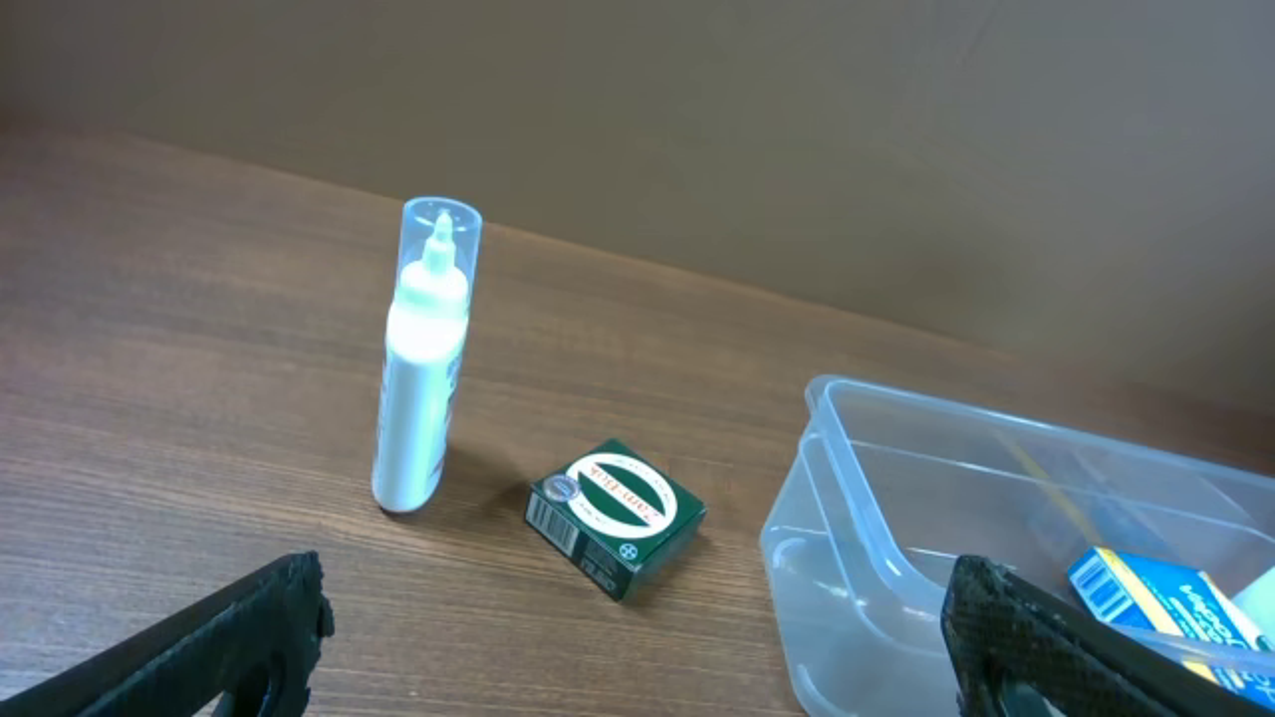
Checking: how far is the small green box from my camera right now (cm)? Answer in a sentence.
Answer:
In this image, the depth of the small green box is roughly 29.8 centimeters.
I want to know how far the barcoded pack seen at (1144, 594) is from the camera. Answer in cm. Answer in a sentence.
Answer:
Looking through the camera, the barcoded pack seen at (1144, 594) is about 34.1 centimeters away.
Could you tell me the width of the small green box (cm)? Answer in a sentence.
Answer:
The small green box is approximately 6.6 centimeters in width.
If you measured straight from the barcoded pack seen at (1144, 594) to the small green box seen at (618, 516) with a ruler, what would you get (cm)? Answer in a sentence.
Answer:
Measured in 3D, the distance from the barcoded pack seen at (1144, 594) to the small green box seen at (618, 516) is 28.7 centimeters.
